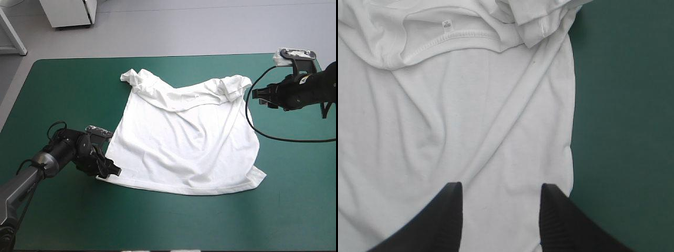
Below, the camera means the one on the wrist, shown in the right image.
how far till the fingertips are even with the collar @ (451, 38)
Roughly 32.9 centimetres.

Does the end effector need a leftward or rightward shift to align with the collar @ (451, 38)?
Pretty sure it's left.

